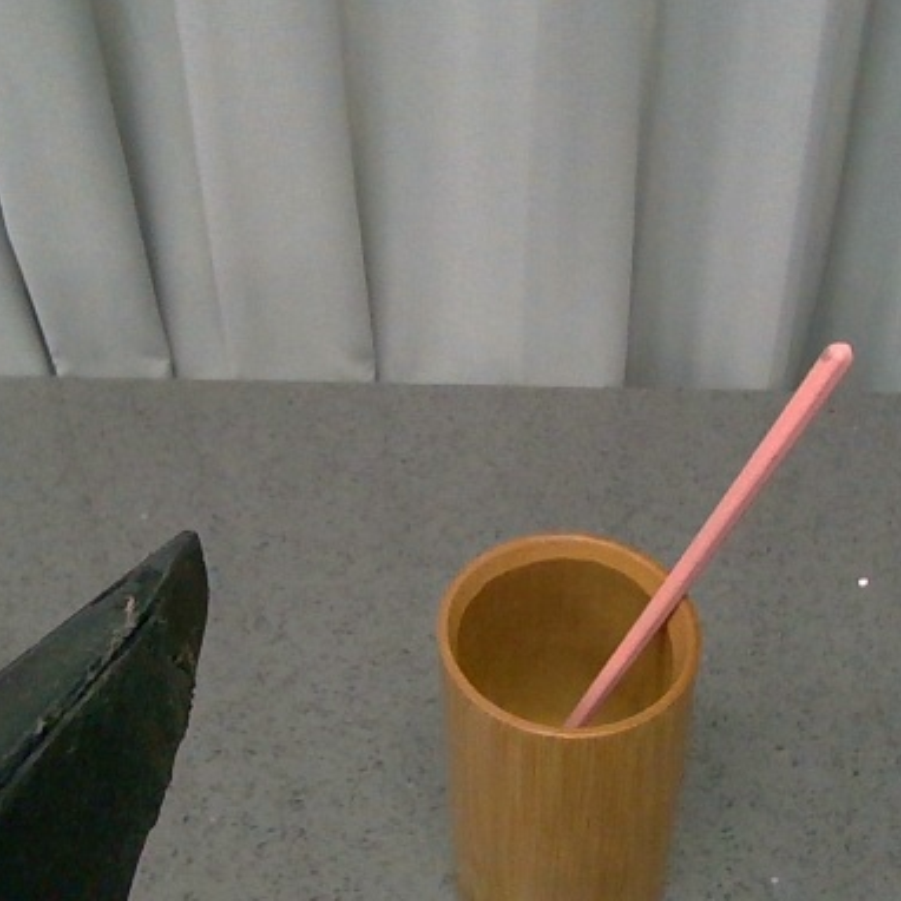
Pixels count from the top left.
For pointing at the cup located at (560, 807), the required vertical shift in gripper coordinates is down.
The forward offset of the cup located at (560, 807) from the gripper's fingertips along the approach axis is 0.094m.
